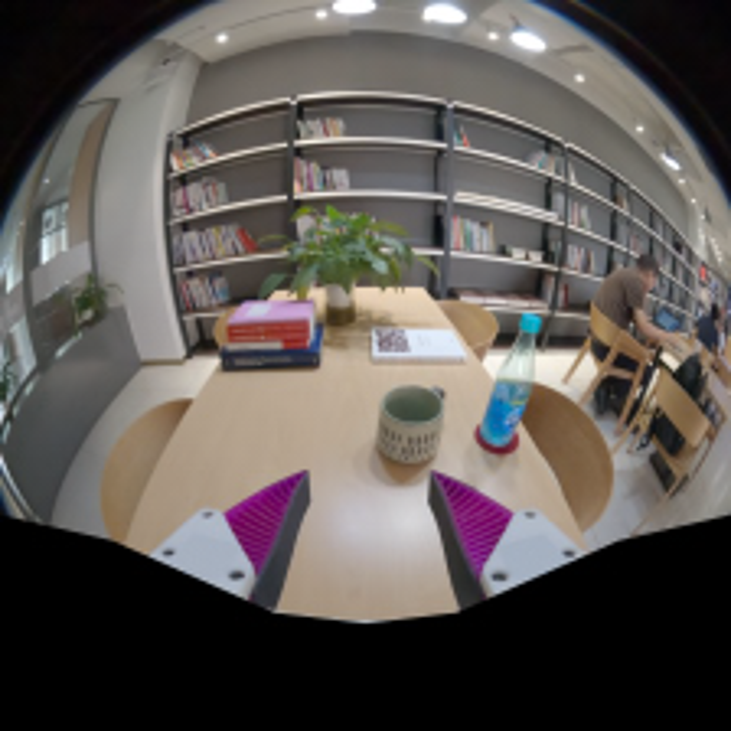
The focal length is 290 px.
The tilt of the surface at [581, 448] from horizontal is 63 degrees.
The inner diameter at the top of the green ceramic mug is 89mm.
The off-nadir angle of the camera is 59 degrees.
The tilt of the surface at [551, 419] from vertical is 18 degrees.
